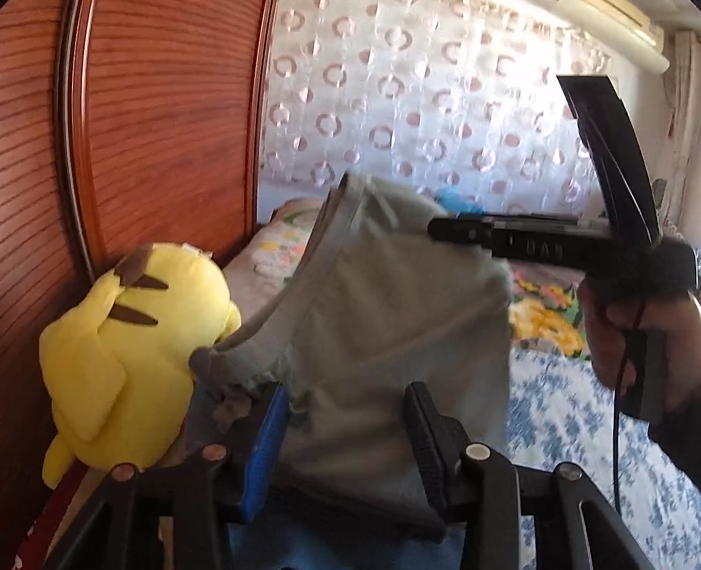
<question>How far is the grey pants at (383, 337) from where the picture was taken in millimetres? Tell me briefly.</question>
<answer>Depth: 144 mm.</answer>
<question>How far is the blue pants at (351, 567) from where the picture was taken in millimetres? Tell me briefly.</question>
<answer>Depth: 84 mm.</answer>
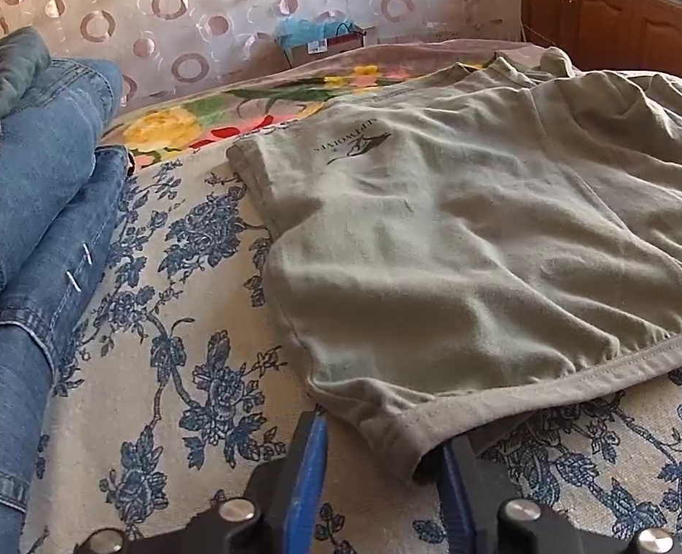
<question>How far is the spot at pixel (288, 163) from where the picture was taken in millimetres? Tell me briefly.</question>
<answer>Depth: 244 mm.</answer>
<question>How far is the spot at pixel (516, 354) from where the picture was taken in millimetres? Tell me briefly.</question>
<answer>Depth: 130 mm.</answer>
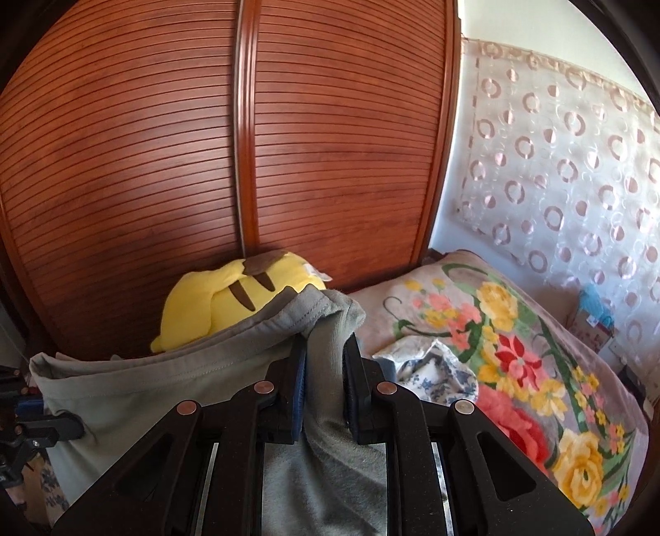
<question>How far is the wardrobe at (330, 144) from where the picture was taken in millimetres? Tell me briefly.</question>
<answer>Depth: 585 mm.</answer>
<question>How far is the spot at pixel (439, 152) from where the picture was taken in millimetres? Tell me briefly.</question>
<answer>Depth: 786 mm.</answer>
